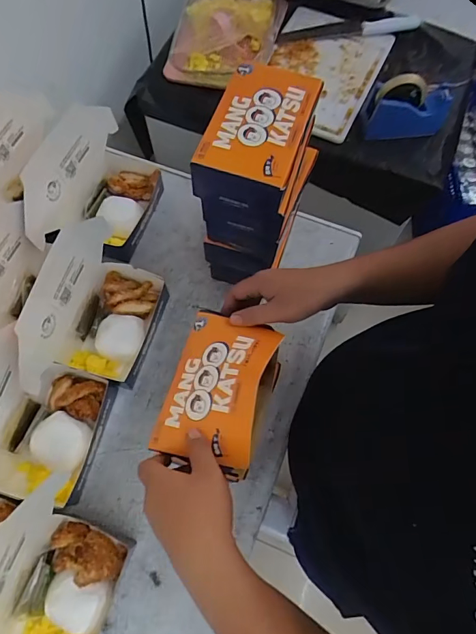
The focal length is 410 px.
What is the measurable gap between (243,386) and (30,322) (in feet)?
1.309

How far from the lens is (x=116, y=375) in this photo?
678mm

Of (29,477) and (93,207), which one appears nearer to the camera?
(29,477)

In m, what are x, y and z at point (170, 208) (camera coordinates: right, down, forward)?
(-0.131, -0.211, 0.799)

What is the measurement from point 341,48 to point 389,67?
0.116 m

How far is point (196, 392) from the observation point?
45.9 centimetres

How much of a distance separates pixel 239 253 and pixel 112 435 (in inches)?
13.56

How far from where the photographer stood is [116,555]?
1.829 ft

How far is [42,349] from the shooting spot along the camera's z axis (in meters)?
0.656

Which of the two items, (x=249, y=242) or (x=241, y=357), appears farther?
(x=249, y=242)

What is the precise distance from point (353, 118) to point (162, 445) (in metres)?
0.747

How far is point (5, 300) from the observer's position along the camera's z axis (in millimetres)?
651

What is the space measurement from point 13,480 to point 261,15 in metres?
1.007

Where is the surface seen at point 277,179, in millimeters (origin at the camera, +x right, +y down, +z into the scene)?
(43, -152, 455)

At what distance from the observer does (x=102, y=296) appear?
702mm

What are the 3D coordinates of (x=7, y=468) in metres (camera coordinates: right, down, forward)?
(-0.334, 0.219, 0.597)

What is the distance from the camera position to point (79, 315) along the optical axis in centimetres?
65.5

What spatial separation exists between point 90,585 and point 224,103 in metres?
0.627

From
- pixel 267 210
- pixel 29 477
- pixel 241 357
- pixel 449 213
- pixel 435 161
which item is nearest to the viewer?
pixel 241 357

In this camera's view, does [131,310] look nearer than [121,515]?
No

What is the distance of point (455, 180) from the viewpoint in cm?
142.8

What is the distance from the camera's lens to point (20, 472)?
62.0 cm

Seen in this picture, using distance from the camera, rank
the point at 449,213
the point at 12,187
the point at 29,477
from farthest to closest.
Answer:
the point at 449,213, the point at 12,187, the point at 29,477
